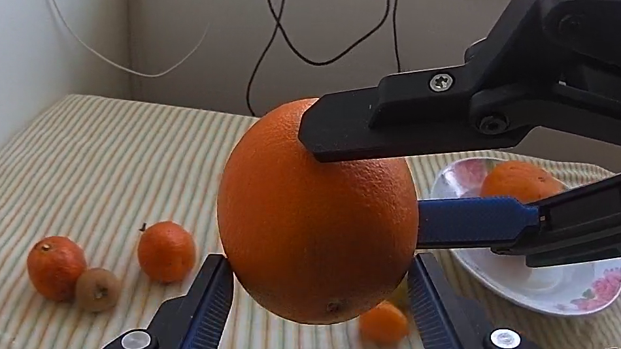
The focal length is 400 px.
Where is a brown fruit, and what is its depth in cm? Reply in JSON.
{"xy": [97, 289], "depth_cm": 19.1}
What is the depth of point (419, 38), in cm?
54.2
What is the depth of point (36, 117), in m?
0.344
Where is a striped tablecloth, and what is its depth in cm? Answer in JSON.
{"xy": [2, 195], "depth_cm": 25.1}
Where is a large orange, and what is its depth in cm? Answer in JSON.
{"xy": [319, 211], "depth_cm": 9.8}
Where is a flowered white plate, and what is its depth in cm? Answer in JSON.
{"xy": [538, 286], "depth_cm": 25.6}
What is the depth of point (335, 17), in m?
0.528
